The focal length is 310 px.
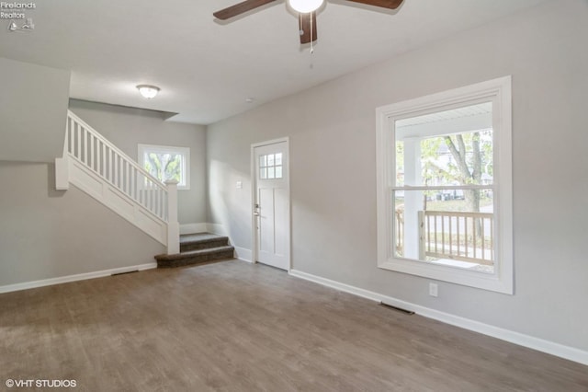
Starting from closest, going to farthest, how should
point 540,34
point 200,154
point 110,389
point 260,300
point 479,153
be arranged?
point 110,389
point 540,34
point 479,153
point 260,300
point 200,154

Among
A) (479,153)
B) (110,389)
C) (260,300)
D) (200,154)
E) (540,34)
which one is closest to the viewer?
(110,389)

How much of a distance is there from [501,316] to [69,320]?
4.23 metres

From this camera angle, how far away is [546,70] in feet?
8.21

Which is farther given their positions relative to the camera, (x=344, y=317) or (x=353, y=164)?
(x=353, y=164)

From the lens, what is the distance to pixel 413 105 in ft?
10.9

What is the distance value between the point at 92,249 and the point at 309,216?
11.2 ft

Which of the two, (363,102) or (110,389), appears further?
(363,102)

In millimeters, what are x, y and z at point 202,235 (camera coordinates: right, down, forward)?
(-2007, 857, 6797)

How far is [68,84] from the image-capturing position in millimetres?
3855

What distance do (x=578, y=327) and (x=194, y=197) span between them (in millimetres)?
6537

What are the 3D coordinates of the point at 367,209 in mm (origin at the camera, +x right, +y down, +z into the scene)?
(892, 163, 3781)

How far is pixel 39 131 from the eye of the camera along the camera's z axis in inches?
158

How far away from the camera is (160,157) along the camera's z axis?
6.66 metres

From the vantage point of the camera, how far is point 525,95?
260 centimetres

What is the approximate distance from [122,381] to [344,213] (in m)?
2.87

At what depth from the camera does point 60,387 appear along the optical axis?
7.00 feet

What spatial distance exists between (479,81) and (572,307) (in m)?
2.02

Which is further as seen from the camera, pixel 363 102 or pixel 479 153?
pixel 363 102

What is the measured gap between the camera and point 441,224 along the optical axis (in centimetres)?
424

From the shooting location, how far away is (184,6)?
2.53 meters

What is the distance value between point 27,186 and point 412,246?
5505mm

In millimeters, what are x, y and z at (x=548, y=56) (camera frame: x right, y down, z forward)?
(2050, -1123, 2498)
